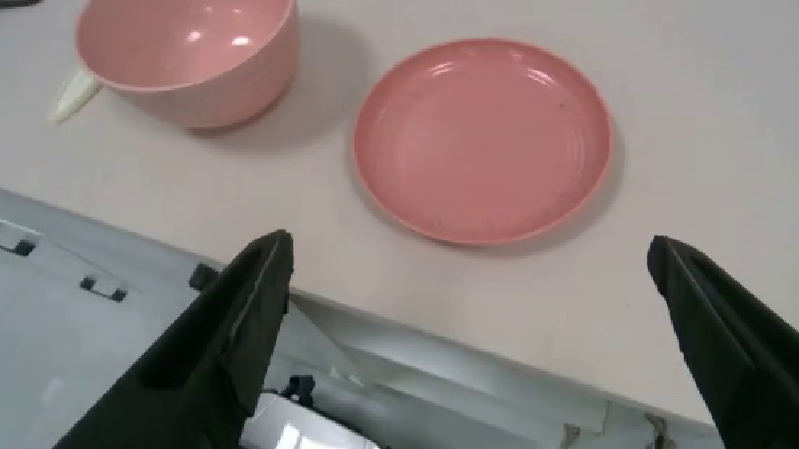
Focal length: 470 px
The real-world width of the red-pink plate at (485, 128) is close to 181 mm.
The bowl at (195, 57) and the red-pink plate at (485, 128) sit about 240 mm from each other.
